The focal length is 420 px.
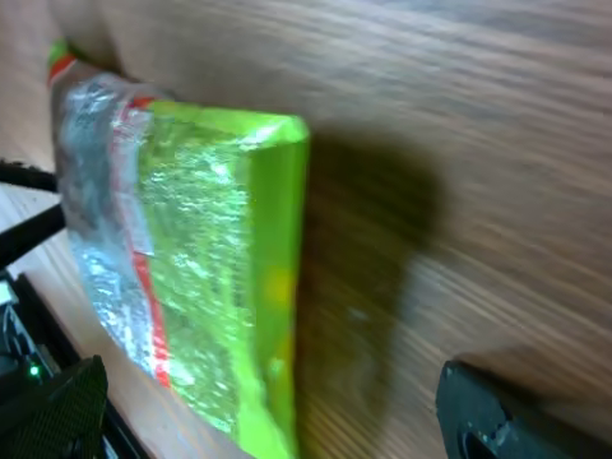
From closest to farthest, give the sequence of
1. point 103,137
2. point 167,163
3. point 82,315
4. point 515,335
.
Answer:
point 515,335, point 167,163, point 103,137, point 82,315

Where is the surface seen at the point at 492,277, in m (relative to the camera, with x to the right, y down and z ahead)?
(0.036, 0.009, 0.083)

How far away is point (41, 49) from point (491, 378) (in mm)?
244

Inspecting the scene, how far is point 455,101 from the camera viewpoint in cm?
7.7

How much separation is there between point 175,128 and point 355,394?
0.090 m

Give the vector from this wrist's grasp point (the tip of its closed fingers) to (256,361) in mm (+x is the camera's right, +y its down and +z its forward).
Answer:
(-6, 2, 18)

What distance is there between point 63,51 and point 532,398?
218 millimetres

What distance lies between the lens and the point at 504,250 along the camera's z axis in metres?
0.080

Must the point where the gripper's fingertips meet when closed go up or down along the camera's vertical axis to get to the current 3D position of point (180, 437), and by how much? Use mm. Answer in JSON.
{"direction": "down", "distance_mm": 94}

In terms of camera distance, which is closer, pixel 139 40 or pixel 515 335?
pixel 515 335

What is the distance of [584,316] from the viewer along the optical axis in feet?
0.245

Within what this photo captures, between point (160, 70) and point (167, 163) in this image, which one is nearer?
point (167, 163)

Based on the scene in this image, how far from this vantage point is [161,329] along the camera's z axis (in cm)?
14.2

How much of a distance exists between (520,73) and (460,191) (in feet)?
0.075

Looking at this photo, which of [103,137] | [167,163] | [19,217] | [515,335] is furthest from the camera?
[19,217]

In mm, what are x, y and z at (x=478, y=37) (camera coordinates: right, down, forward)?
(29, -32, 71)

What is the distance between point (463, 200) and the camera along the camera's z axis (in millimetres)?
82

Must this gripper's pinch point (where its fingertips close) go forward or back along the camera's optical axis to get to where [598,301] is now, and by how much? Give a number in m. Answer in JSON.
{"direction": "back", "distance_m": 0.022}

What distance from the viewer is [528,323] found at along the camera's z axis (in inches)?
3.21

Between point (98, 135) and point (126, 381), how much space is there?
0.751ft

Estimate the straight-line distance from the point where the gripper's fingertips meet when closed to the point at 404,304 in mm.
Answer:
36

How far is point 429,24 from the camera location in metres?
0.076

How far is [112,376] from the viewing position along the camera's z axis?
318 millimetres

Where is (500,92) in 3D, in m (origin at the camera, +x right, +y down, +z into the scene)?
(0.033, -0.023, 0.072)

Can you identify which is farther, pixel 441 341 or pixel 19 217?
pixel 19 217

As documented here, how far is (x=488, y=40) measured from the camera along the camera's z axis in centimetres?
7.1
